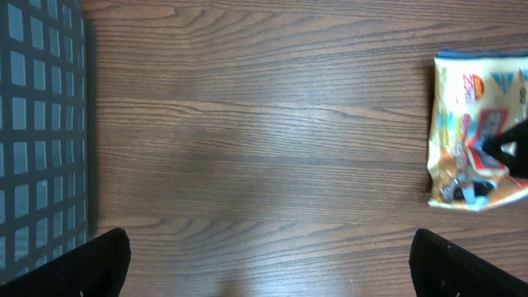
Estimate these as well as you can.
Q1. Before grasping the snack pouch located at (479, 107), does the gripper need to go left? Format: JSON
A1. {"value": false}

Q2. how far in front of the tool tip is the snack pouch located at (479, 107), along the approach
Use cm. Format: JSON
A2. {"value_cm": 26.9}

